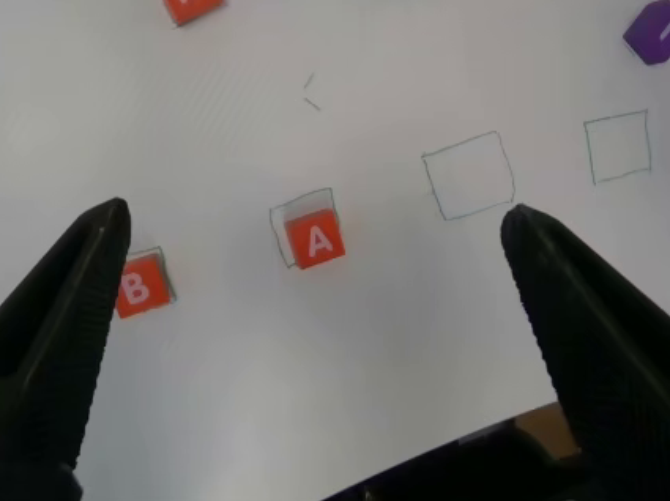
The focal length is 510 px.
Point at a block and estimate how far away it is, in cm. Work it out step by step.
Pixel: (311, 230)
Opposite edges: (307, 214), (323, 262)
Span in the image = sqrt((323 - 307)^2 + (262 - 214)^2) = 51 px
True span ≈ 3.1 cm
Depth = focal length * true span / span in the image = 510 * 3.1 / 51 = 31.0 cm
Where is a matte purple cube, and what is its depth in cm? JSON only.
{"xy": [658, 32], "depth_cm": 33.4}
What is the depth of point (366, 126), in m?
0.32
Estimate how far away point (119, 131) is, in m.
0.30
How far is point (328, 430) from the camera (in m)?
0.35
